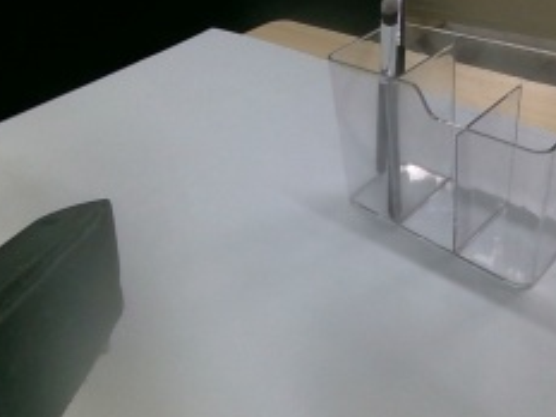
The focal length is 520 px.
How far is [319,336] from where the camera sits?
261mm

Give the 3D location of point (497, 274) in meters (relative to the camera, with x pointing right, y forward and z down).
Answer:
(0.114, 0.264, 0.034)

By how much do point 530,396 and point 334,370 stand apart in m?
0.086

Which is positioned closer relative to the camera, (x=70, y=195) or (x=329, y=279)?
(x=329, y=279)

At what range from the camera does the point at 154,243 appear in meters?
0.342

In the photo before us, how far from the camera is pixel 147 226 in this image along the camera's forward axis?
1.175ft

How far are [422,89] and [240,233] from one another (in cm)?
14.2

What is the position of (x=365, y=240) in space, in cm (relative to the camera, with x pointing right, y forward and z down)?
(5.2, 30.7, 1.9)

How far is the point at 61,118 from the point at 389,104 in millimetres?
373

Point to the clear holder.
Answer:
[482,154]

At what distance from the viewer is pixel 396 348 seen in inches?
9.71

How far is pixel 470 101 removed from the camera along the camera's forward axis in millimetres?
285

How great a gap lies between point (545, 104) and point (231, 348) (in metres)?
0.199

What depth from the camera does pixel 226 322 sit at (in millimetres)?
281

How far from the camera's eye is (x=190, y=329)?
28.2cm

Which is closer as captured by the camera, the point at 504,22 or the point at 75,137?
the point at 75,137

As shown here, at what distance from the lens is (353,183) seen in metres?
0.322

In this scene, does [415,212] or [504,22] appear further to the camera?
[504,22]
